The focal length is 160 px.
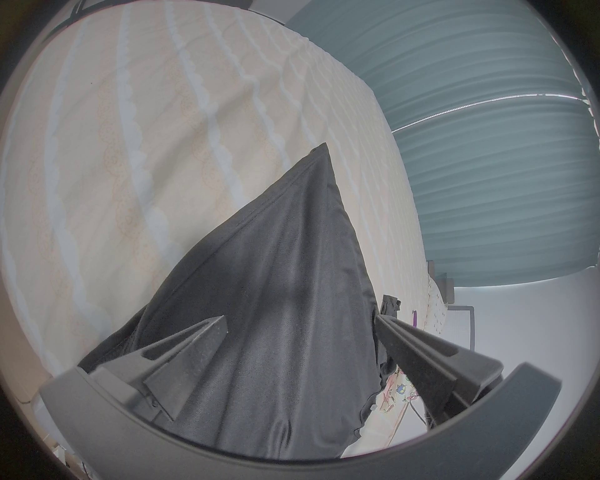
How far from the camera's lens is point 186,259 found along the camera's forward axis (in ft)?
0.346

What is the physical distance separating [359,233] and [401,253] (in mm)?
342

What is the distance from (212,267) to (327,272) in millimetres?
139

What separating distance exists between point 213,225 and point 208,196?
0.026 m

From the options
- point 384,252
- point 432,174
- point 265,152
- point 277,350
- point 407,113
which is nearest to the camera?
point 277,350

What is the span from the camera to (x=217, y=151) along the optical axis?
0.131 metres

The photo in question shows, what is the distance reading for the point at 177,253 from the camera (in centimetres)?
10.4

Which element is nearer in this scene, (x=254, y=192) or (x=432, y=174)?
(x=254, y=192)

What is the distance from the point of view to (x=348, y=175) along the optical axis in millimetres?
289

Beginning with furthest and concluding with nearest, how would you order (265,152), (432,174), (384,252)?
(432,174), (384,252), (265,152)

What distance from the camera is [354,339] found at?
242 mm

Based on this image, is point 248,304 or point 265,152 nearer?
point 248,304

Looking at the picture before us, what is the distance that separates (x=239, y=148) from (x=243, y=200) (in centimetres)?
5.6

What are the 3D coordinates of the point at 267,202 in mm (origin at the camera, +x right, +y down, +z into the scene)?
(-32, -36, 157)

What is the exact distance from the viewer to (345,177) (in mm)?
281

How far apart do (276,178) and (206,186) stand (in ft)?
0.254

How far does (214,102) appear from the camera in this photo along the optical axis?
125 mm

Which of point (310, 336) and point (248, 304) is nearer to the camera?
point (248, 304)

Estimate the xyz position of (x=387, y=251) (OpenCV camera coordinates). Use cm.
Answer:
(23.8, 3.1, 40.2)

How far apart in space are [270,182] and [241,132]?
0.211 feet

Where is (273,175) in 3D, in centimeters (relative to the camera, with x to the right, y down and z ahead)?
(-2.8, -7.2, 17.1)

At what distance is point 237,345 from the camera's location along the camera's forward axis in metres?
0.121

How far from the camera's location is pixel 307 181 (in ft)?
0.644
